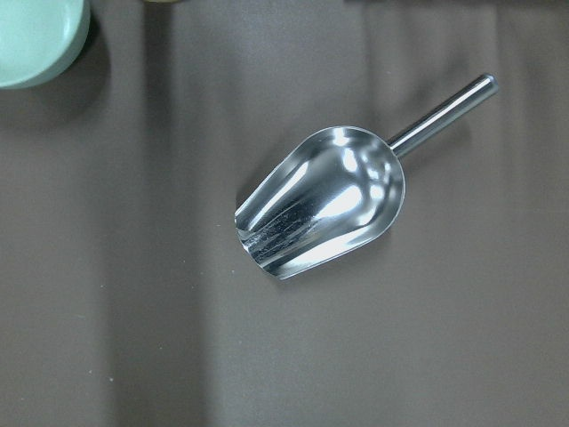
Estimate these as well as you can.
the point at (484, 287) distance from lens (cm): 38
estimated depth of the point at (298, 195) (cm): 35
distance from the point at (74, 170) to the point at (298, 195) (cm): 20
